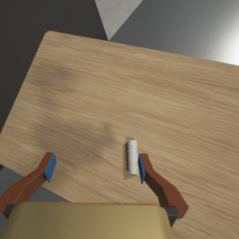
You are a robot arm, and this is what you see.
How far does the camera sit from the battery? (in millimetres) Its depth is about 233 millimetres.
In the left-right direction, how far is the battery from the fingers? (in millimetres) About 48 millimetres right, I think.
